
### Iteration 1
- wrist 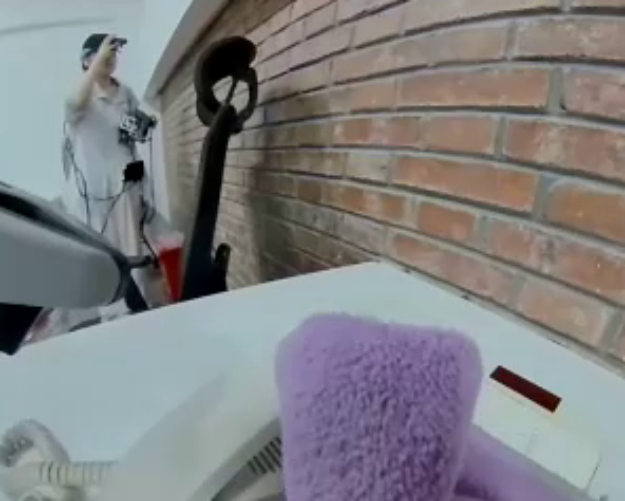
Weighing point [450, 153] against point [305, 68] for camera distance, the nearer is point [450, 153].

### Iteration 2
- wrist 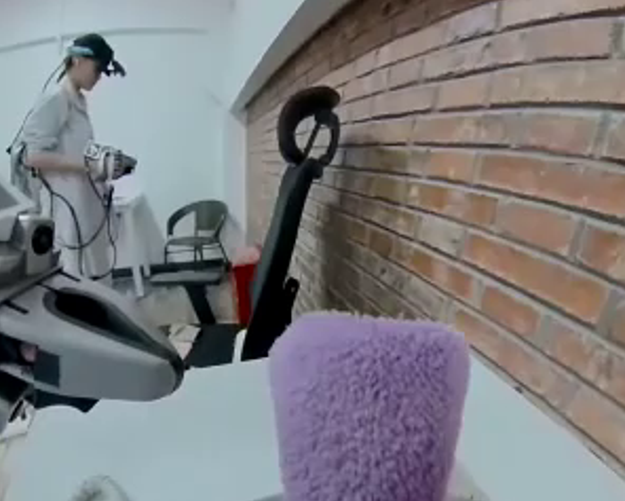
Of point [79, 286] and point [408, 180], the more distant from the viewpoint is point [408, 180].
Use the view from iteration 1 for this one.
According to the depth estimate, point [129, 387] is 24.6 cm from the camera.
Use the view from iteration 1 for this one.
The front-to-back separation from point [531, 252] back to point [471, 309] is 5.6 cm.
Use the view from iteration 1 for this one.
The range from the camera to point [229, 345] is 30.9 cm.
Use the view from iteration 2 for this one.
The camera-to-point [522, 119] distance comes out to 36.4 cm.
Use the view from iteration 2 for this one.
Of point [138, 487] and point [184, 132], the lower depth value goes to point [138, 487].
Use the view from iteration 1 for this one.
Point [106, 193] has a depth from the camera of 163.1 cm.
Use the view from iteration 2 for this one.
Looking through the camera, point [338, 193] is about 94.5 cm away.
